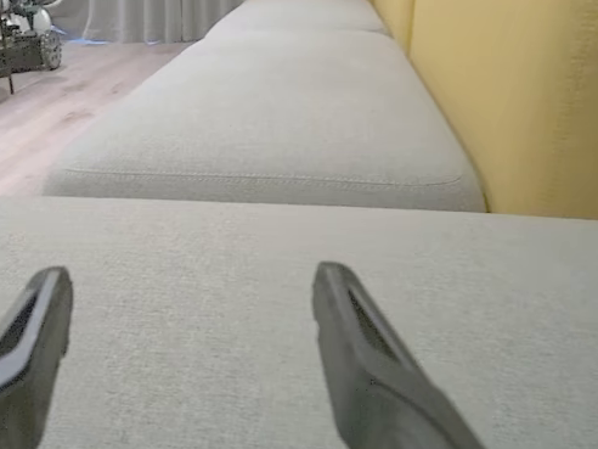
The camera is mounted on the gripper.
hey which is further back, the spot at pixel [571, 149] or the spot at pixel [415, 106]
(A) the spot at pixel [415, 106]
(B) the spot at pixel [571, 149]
A
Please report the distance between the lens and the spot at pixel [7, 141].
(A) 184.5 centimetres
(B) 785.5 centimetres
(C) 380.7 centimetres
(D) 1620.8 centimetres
A
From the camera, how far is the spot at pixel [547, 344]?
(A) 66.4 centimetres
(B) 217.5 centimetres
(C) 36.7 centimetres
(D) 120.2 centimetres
C
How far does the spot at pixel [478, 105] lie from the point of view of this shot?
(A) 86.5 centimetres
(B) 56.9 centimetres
A
